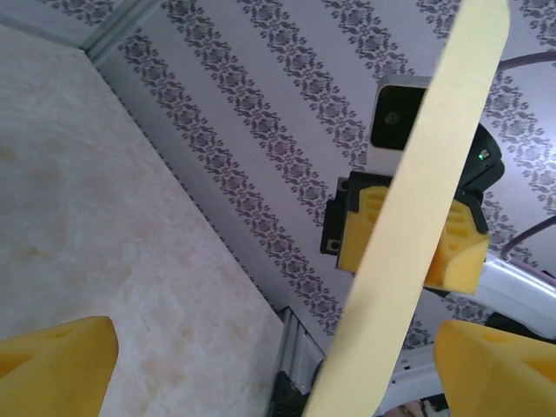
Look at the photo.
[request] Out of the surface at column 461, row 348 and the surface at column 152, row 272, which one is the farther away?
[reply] The surface at column 152, row 272.
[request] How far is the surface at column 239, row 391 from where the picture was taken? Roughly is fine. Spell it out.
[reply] Forty-nine centimetres.
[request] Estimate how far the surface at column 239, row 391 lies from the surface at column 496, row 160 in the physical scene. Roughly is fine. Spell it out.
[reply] Forty-three centimetres.
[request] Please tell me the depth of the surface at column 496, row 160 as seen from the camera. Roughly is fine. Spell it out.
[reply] Twenty-eight centimetres.
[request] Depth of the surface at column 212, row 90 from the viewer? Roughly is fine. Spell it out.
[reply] Seventy-four centimetres.
